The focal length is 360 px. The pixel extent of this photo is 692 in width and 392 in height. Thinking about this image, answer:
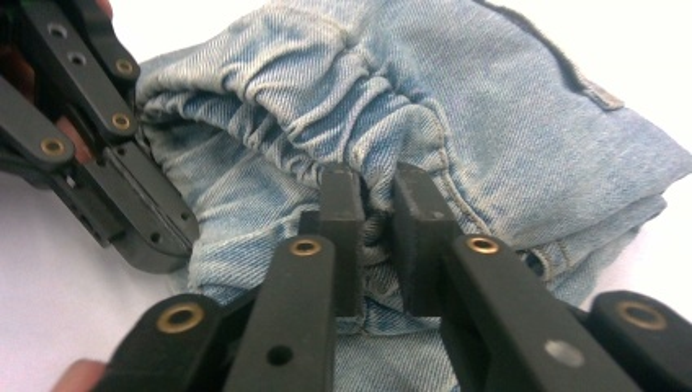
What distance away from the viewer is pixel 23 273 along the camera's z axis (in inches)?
5.25

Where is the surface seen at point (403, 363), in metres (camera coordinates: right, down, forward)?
(0.016, 0.046, 0.097)

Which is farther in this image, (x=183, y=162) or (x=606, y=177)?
(x=183, y=162)

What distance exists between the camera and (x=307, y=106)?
108 millimetres

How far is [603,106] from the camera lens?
110mm

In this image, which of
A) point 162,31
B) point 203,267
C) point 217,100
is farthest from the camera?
point 162,31

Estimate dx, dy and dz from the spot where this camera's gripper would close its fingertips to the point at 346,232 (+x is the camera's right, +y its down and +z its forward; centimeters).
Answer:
(-0.9, 0.2, -3.4)

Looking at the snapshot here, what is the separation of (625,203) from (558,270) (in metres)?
0.026

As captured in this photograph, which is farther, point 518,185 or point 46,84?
point 46,84

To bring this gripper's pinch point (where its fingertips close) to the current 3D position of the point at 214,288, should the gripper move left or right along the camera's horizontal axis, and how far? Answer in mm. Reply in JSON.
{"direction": "left", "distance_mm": 44}

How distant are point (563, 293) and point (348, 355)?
67mm

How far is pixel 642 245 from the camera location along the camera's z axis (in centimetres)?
14.8

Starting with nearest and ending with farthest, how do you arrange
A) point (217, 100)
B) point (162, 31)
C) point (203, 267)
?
1. point (203, 267)
2. point (217, 100)
3. point (162, 31)

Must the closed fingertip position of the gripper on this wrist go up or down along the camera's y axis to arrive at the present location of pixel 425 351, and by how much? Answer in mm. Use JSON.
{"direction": "down", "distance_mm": 37}

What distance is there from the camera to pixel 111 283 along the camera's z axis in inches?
5.19

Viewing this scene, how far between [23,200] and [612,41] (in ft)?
1.184

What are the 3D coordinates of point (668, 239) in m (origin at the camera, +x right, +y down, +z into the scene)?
(0.138, 0.019, 0.150)

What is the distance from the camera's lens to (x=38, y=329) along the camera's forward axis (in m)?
0.121

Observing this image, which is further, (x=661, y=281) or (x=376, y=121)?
(x=661, y=281)

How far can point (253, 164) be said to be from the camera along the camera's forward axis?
4.95 inches

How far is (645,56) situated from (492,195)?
0.760 ft

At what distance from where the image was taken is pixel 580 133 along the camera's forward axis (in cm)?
10.4

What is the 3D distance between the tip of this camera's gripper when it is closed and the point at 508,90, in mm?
59

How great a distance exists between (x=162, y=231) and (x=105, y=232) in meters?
0.016

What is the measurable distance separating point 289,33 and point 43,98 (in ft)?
0.305

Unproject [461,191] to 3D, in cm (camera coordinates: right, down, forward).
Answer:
(3.3, -0.1, 10.2)

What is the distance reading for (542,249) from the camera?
0.101 meters
